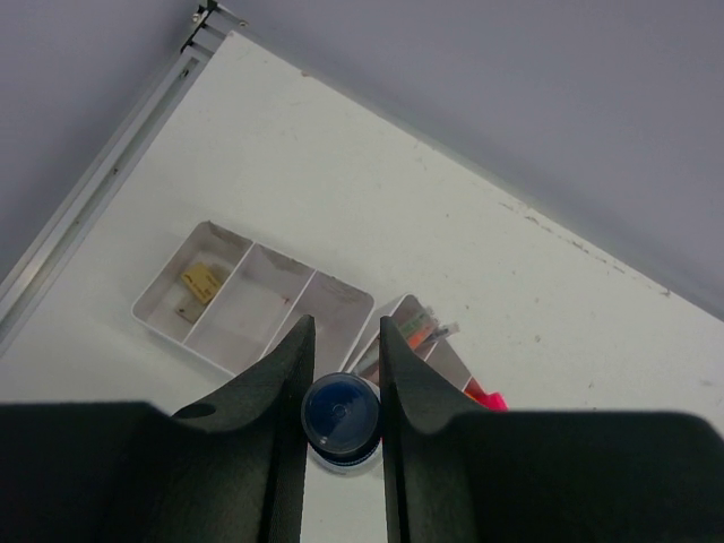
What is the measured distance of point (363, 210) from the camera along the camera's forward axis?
0.483 meters

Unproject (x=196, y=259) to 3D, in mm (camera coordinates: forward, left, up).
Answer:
(397, 156, 14)

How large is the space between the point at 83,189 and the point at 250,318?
0.201 m

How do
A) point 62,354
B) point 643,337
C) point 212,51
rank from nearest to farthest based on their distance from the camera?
1. point 62,354
2. point 212,51
3. point 643,337

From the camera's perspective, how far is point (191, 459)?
0.048m

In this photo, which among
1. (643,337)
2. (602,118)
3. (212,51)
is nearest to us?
(602,118)

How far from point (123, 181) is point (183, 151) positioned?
63 mm

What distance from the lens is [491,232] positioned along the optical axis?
53.3 centimetres

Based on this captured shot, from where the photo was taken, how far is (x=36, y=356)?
35.1cm

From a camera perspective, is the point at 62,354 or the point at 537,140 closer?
the point at 62,354

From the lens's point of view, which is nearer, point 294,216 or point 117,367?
point 117,367

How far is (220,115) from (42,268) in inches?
8.62

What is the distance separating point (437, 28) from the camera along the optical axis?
1.398ft

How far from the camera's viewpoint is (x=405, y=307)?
336 millimetres

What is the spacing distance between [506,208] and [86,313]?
463 millimetres

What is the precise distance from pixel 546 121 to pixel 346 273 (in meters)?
0.273

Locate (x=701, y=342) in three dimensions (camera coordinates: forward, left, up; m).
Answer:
(0.607, -0.463, -0.094)

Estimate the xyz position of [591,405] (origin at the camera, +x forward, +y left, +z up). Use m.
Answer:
(0.518, -0.263, -0.155)

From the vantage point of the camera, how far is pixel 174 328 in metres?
0.386

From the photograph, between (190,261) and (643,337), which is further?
(643,337)

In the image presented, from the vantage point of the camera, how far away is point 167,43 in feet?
1.553

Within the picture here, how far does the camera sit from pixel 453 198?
0.527 meters

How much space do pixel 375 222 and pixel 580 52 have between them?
0.251 meters
